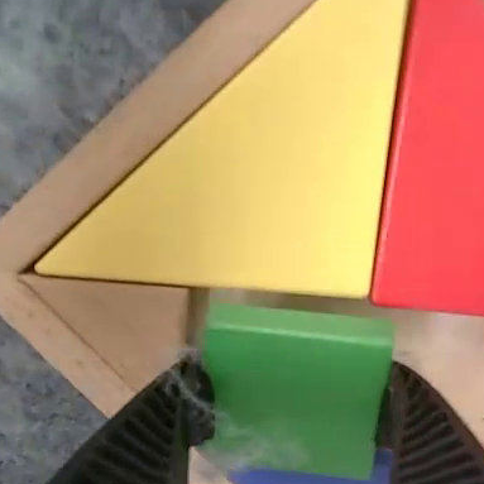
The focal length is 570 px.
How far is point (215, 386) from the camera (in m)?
0.114
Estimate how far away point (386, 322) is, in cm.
11.1
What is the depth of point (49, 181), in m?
0.112
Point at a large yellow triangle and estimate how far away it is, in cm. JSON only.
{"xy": [258, 199], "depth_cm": 11.3}
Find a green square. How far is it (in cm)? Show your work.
Position in the image: (300, 377)
Edges: (213, 382), (381, 400)
Span in pixels = sqrt((381 - 213)**2 + (400 - 382)**2) = 169 px
Physical span ~ 3.3 cm
Distance = focal length * physical span / span in pixels = 570 * 3.3 / 169 = 11.1 cm
